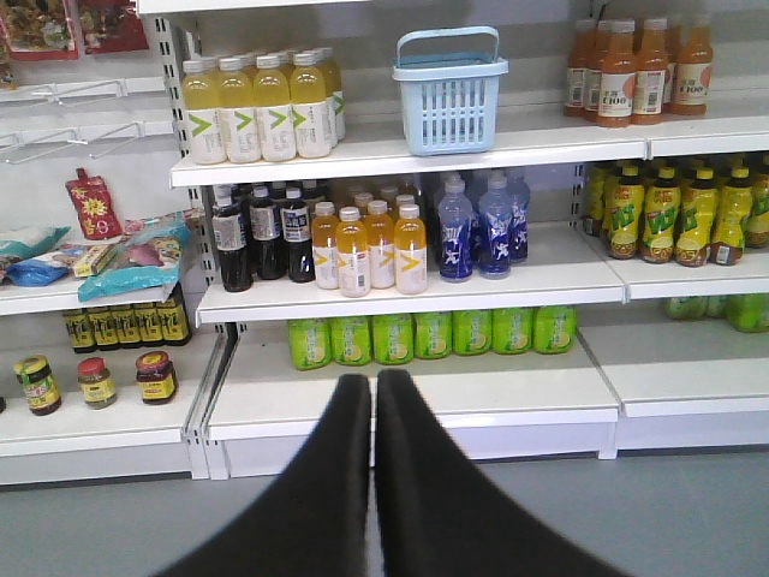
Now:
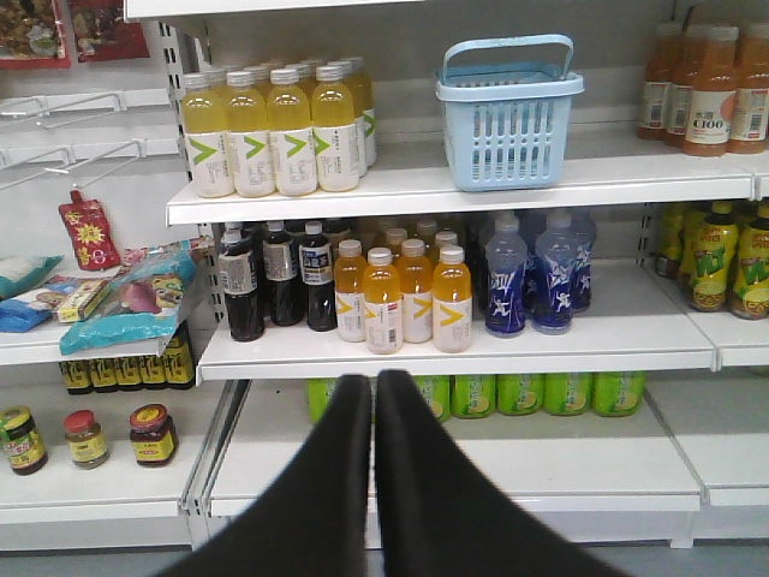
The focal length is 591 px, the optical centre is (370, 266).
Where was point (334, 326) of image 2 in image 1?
[312, 278]
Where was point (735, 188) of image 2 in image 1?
[633, 149]
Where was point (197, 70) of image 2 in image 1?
[191, 59]
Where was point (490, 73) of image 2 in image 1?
[437, 61]
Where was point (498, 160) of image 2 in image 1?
[442, 129]
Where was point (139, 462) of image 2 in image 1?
[145, 400]
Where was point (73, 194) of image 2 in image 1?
[79, 171]
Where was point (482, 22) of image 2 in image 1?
[433, 18]
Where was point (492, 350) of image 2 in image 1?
[445, 291]
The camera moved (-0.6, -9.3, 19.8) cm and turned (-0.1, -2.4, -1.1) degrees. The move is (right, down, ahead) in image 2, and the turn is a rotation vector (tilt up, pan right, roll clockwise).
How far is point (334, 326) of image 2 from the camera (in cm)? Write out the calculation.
Match in image 1: (312, 278)
Lens distortion: small
Corrected for the turn = (312, 278) rotated by (0.1, 2.4, 1.1) degrees = (337, 276)
Shift in y = 276 - 326 = -50 px
Pixels from centre = 276 - 266 = 10 px
Depth = (focal length * move down - pixels from centre * move ahead) / shift = (591 * (-9.3) - 10 * 19.8) / (-50) = (-5496.3 - 198) / (-50) = -5694.3 / (-50) = 113.9 cm
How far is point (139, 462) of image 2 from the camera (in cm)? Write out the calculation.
Match in image 1: (145, 400)
Lens distortion: small
Corrected for the turn = (145, 400) rotated by (0.1, 2.4, 1.1) degrees = (171, 393)
Shift in y = 393 - 462 = -69 px
Pixels from centre = 393 - 266 = 127 px
Depth = (focal length * move down - pixels from centre * move ahead) / shift = (591 * (-9.3) - 127 * 19.8) / (-69) = (-5496.3 - 2514.6) / (-69) = -8010.9 / (-69) = 116.1 cm
